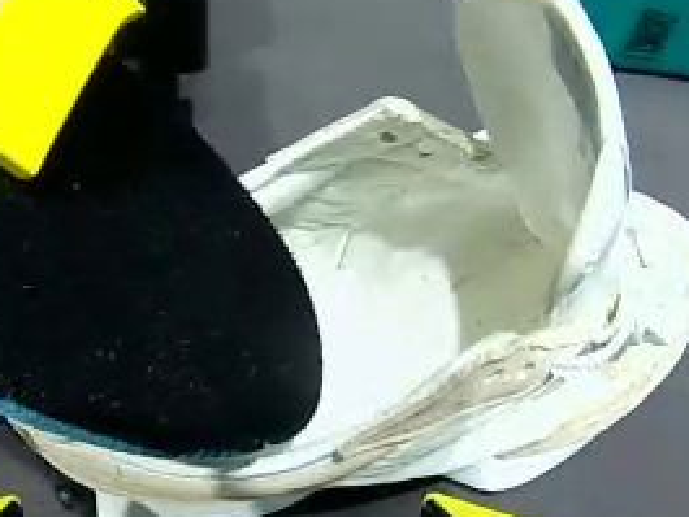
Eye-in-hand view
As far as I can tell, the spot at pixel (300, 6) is 35 centimetres from the camera.
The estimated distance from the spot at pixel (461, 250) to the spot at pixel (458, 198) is 2 centimetres.
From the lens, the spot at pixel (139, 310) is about 8 centimetres away.
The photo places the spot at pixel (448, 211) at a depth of 18 centimetres.
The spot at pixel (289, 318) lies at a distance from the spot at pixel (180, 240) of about 4 centimetres.
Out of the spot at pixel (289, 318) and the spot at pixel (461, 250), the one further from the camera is the spot at pixel (461, 250).
